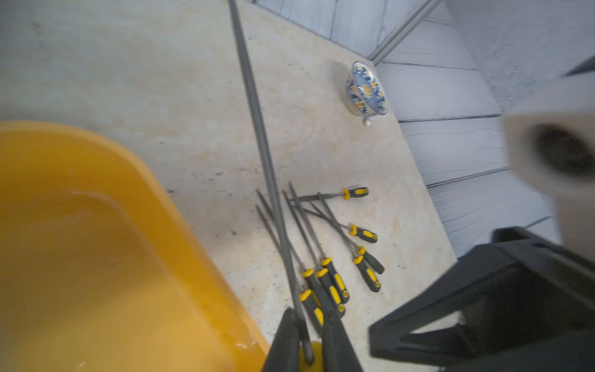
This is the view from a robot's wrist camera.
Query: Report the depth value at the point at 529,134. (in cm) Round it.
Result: about 7cm
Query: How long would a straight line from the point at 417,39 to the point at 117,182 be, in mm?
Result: about 782mm
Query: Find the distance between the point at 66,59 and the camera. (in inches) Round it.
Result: about 7in
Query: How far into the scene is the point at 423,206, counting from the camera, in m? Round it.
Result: about 0.60m
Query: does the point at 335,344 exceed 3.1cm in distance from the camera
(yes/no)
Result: yes
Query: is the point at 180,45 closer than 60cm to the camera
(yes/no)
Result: yes
